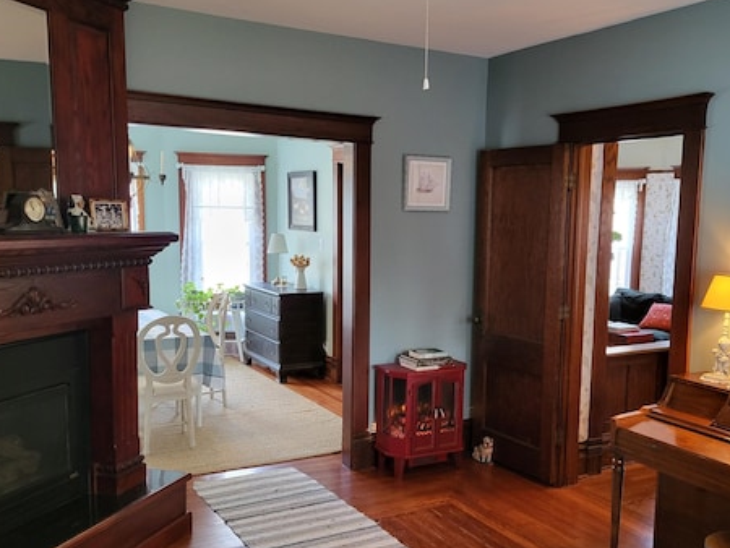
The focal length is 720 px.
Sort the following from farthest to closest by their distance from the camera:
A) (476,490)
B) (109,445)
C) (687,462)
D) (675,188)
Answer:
(675,188) → (476,490) → (109,445) → (687,462)

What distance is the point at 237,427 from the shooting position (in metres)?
5.69

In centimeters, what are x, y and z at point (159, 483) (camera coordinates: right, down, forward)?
(-104, 107, 370)

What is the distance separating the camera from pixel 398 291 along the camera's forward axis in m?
4.94

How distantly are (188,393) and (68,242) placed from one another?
2.31 metres

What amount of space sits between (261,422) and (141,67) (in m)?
2.91

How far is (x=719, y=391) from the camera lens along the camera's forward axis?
313cm

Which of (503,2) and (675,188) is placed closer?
(503,2)

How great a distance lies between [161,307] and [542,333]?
489cm

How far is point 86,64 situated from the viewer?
360cm

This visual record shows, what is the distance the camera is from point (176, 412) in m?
6.04

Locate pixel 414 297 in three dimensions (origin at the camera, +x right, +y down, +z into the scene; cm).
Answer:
(34, 17, 499)

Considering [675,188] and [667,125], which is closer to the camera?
[667,125]

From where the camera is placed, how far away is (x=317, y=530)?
3808 millimetres

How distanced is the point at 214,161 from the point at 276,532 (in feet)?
17.5

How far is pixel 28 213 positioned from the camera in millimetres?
3149

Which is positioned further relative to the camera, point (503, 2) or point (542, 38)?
point (542, 38)

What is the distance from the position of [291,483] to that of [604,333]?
2251mm

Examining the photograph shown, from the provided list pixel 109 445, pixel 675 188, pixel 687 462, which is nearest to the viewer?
pixel 687 462

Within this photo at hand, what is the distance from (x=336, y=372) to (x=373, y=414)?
226 centimetres

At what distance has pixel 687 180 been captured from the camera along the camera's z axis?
3640mm

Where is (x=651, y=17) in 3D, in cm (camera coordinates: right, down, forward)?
(155, -139, 390)

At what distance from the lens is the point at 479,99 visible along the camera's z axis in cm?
513
